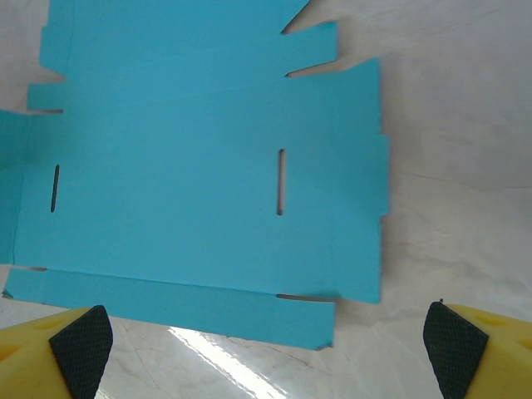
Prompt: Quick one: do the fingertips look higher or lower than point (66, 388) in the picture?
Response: In the picture, the fingertips appear higher than point (66, 388).

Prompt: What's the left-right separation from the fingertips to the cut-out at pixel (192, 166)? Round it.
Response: Estimate: 5 cm to the left.

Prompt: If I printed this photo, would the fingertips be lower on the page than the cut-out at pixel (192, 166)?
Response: Yes.

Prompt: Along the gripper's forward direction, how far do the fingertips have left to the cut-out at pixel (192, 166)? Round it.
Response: That'd be 14 cm.

